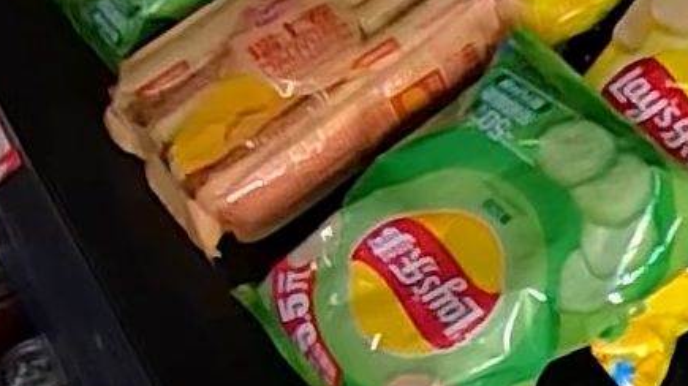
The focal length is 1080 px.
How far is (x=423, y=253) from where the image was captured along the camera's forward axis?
0.511 meters

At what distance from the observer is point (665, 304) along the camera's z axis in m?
0.528

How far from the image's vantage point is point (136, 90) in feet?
2.060

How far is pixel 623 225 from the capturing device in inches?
18.75

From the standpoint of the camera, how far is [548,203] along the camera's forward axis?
0.492 metres

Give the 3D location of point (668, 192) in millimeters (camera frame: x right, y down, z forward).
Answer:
(144, 0, 475)

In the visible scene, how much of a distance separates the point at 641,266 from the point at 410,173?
4.78 inches

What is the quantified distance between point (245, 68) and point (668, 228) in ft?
0.835

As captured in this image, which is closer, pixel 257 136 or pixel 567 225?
pixel 567 225

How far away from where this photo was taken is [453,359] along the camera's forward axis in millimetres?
473

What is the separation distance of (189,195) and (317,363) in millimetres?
125

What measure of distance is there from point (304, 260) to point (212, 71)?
14.4 cm

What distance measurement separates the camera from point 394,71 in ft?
1.899

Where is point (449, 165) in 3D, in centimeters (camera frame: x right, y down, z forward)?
(5.2, -1.4, 52.6)

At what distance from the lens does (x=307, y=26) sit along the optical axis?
1.984 feet

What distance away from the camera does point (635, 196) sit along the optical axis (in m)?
0.476

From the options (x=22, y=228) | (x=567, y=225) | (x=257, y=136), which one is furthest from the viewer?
(x=22, y=228)

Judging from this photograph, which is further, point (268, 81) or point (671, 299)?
point (268, 81)

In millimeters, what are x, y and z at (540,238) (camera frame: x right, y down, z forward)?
(87, 20, 477)

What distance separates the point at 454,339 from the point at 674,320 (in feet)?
0.446

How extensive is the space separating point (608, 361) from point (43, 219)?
326mm

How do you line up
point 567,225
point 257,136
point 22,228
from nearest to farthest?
point 567,225 → point 257,136 → point 22,228

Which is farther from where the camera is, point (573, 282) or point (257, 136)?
point (257, 136)
